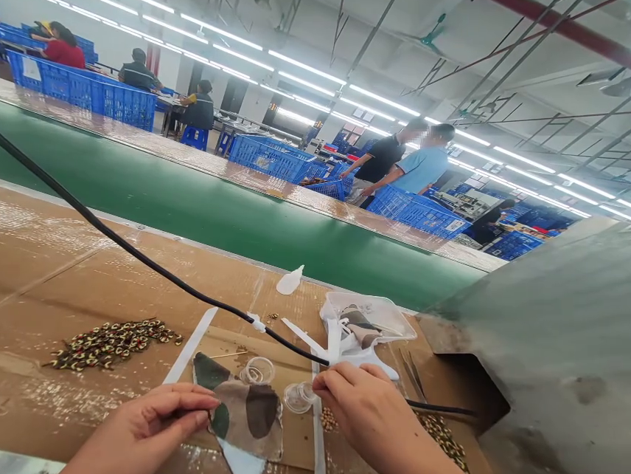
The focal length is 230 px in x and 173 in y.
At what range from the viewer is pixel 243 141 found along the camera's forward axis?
1.267 meters

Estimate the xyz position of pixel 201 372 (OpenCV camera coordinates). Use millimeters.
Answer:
(-138, 217, 256)

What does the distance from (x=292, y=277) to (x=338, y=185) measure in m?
2.064

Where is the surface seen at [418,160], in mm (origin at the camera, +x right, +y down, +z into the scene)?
(757, -764, 1964)

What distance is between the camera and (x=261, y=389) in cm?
26.6

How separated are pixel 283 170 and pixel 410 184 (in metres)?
1.147

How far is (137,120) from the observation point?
142.6 cm

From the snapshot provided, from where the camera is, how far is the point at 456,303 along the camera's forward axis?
551 millimetres

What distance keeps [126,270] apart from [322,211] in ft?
2.923

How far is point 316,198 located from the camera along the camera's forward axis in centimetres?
124.2

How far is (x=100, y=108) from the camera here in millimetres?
1132

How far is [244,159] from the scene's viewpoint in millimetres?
1309

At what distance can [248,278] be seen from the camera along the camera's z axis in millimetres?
460

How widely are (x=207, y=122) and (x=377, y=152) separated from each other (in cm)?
225.8

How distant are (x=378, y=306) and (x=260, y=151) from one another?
1.214 meters

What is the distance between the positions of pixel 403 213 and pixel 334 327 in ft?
4.542

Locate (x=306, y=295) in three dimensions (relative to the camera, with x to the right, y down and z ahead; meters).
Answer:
(-0.021, 0.164, 0.495)

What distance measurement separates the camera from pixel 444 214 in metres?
1.657
